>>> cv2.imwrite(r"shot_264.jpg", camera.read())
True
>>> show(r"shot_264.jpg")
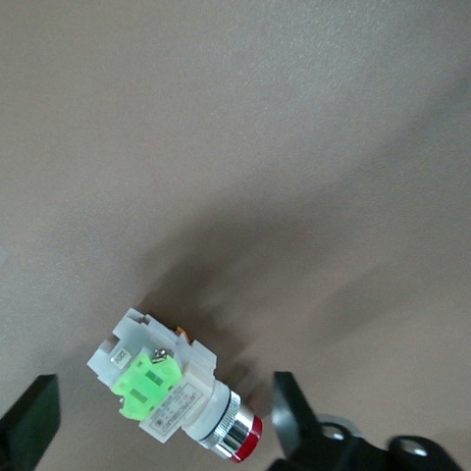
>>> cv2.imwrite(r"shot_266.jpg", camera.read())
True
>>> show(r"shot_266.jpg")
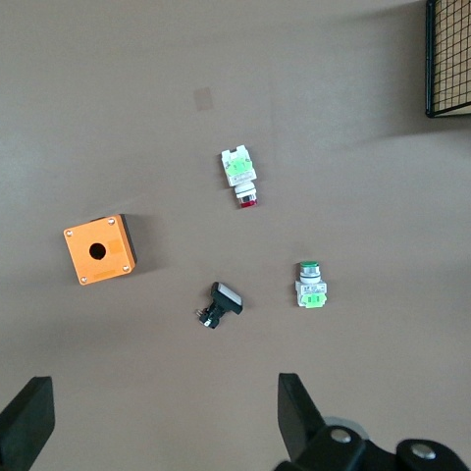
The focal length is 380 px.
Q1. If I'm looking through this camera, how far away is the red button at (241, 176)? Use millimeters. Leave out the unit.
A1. 518

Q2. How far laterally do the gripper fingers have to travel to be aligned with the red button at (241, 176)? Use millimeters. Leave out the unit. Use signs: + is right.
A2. 77

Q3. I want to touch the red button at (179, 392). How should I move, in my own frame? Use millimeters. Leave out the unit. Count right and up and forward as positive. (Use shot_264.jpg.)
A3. (5, -3, -2)

